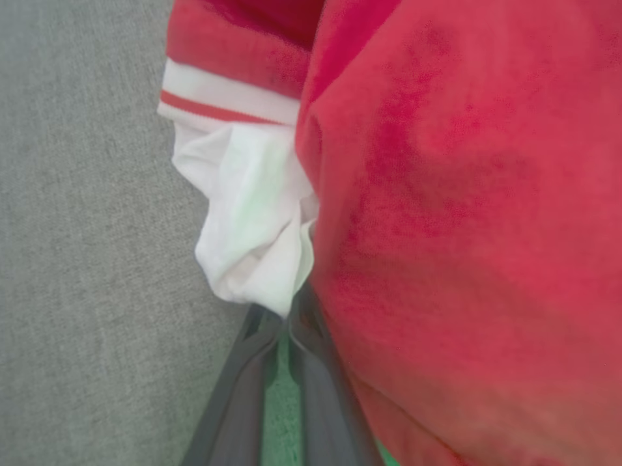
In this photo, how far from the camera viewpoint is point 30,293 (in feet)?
0.32

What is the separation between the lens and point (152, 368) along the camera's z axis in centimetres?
9.7

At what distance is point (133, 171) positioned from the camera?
11.2cm

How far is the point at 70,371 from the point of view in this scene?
0.310ft

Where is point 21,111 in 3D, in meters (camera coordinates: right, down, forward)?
(-0.113, -0.048, 0.112)

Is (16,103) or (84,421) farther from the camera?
(16,103)

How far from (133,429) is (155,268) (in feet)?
0.16

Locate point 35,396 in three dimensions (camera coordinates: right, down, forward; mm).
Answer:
(-87, 52, 91)

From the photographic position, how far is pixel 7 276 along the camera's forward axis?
0.10 meters

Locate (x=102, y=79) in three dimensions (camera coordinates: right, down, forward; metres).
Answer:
(-0.082, -0.061, 0.117)

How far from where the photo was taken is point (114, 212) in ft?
0.35

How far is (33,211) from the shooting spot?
104 millimetres

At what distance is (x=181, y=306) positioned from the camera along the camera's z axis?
0.341 ft

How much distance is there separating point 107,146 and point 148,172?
1.9 cm

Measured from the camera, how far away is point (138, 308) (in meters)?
0.10

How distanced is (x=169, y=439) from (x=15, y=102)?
0.452 ft

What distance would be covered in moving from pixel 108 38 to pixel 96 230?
82 millimetres

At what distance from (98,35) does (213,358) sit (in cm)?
13.6

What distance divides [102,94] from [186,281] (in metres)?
0.08
